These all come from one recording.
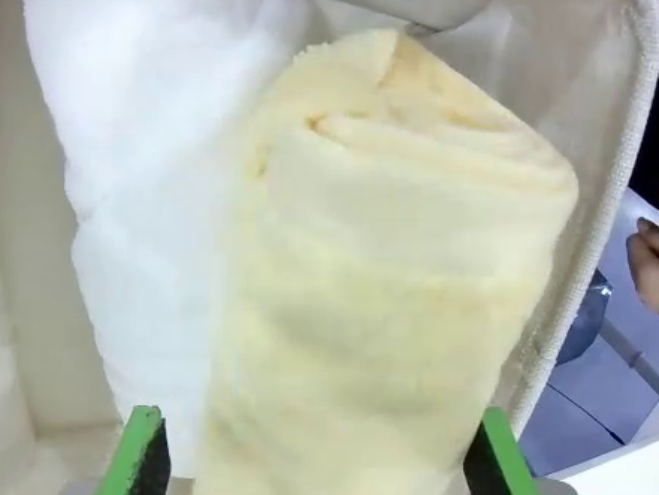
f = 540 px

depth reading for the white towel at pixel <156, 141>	0.13 m.
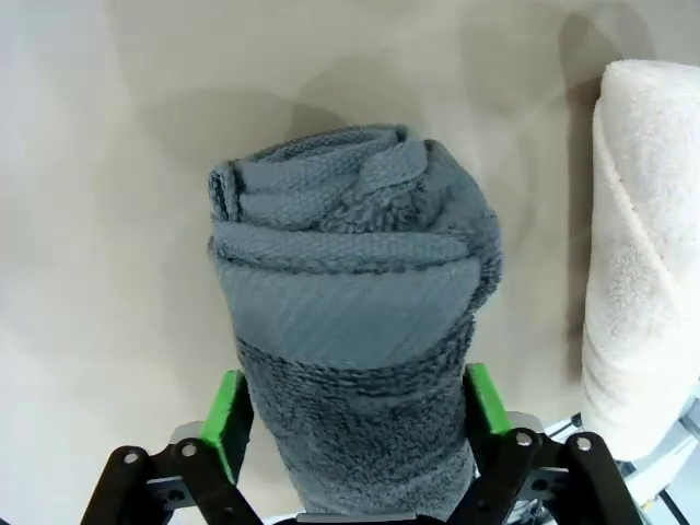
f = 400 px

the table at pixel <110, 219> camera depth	0.13 m.
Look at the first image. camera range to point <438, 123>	0.10 m.
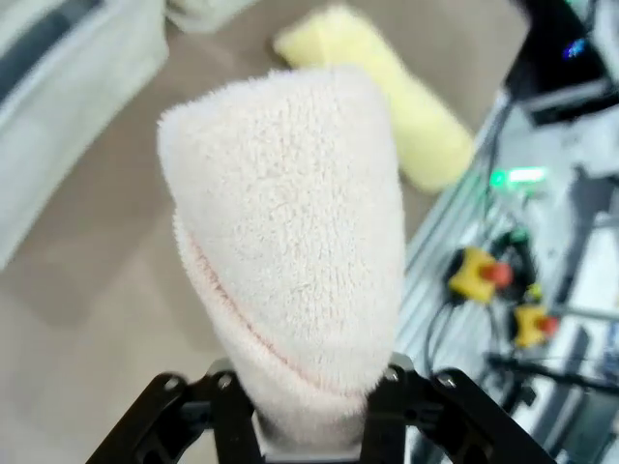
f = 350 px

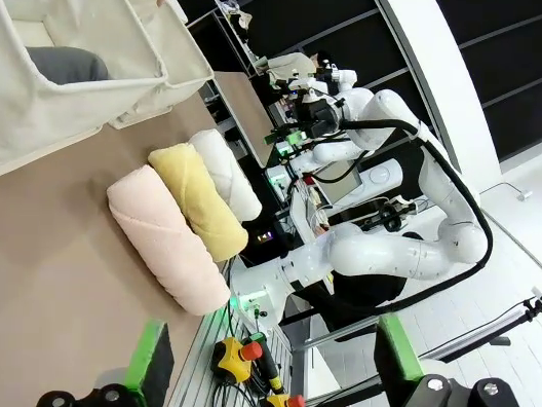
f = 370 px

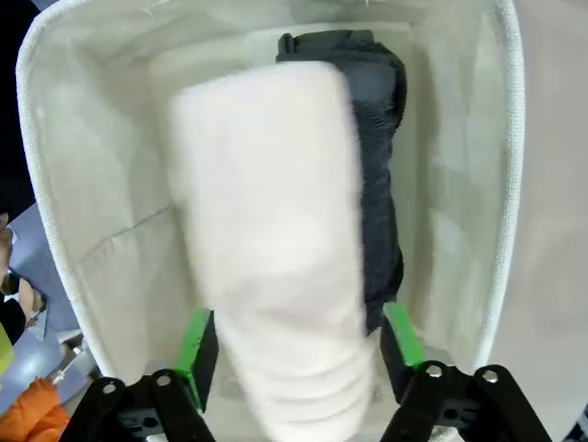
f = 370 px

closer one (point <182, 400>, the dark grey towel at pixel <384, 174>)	Point <182, 400>.
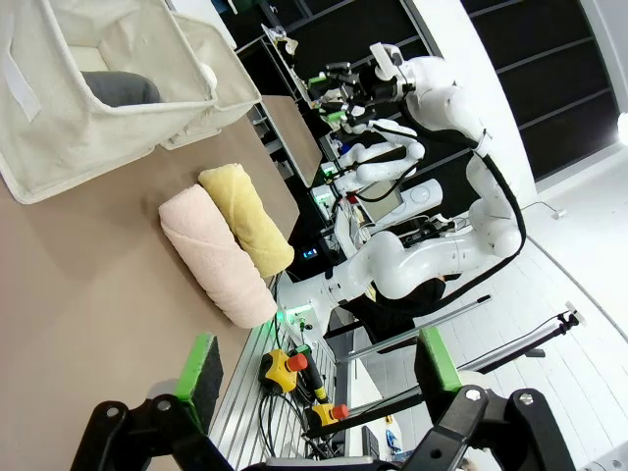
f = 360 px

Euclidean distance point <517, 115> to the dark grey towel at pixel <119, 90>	4.82 m.
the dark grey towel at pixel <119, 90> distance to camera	0.35 m.
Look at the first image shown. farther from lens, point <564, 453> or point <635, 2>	Point <564, 453>.
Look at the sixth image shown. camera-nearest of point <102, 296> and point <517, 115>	Point <102, 296>.
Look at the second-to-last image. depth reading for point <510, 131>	0.13 m.
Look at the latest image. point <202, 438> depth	0.08 m.
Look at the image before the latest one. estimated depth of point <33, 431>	0.99 m.
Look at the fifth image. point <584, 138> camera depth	0.25 m.
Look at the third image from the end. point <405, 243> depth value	0.90 m.
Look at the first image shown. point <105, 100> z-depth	0.12 m.
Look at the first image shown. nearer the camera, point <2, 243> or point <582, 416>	Point <2, 243>.
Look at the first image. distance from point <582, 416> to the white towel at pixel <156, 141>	1.88 m.
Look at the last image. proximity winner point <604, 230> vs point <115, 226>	Point <115, 226>.
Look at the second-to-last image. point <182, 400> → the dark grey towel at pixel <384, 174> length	0.16 m.
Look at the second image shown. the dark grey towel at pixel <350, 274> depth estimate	0.09 m.
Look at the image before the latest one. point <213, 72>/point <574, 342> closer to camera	Point <213, 72>.
